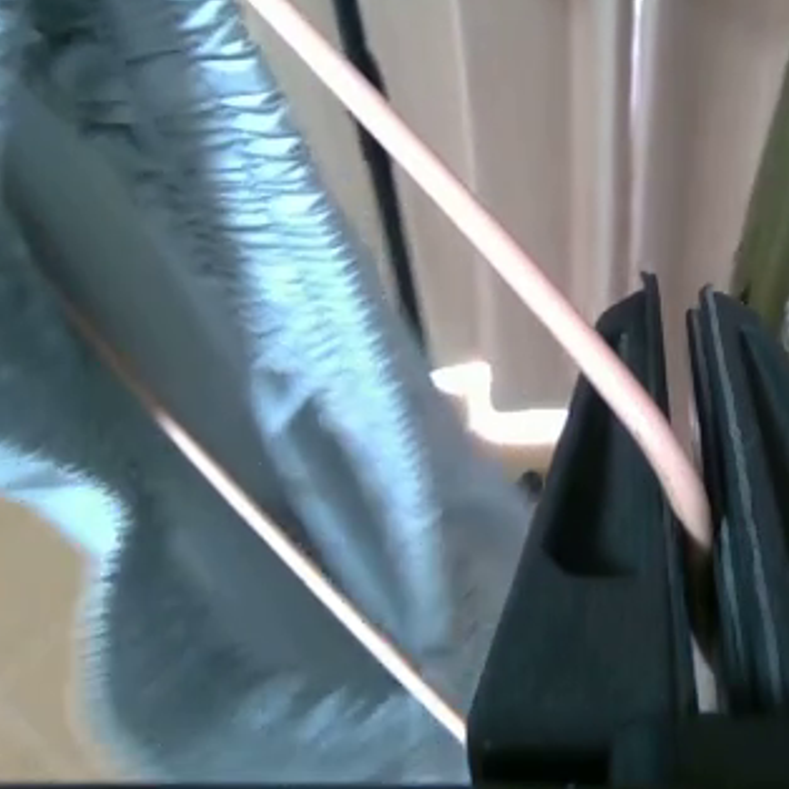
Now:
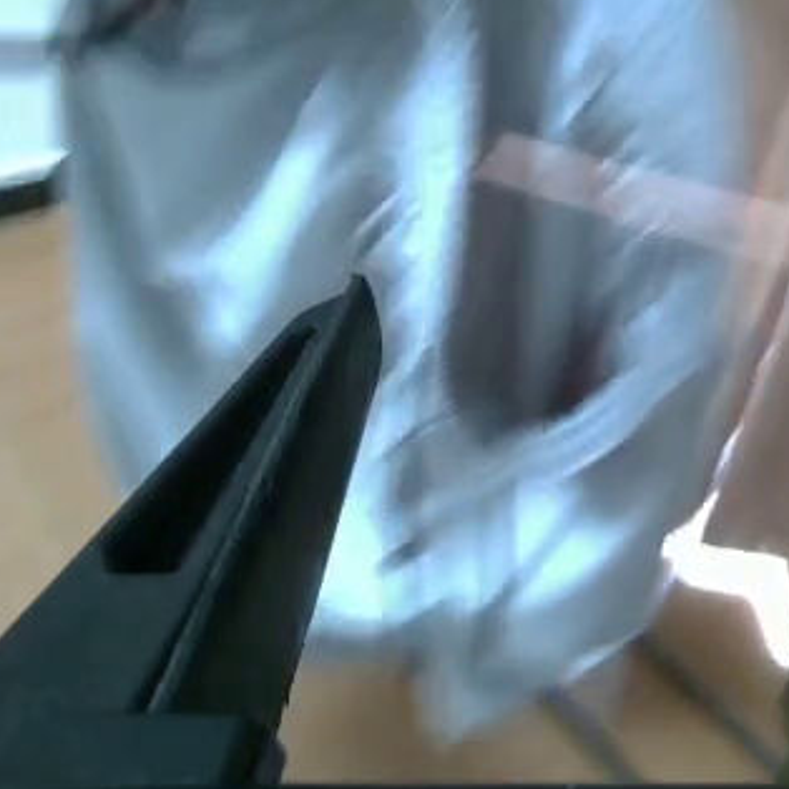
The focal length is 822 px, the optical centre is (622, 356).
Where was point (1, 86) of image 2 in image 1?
out of view
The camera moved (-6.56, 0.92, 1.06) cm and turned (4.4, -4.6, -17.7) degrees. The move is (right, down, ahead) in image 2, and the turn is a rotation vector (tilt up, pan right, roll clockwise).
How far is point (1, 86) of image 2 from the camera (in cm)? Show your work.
In image 1: out of view, so can't triangulate
Depth by eye ≈ 156.6 cm
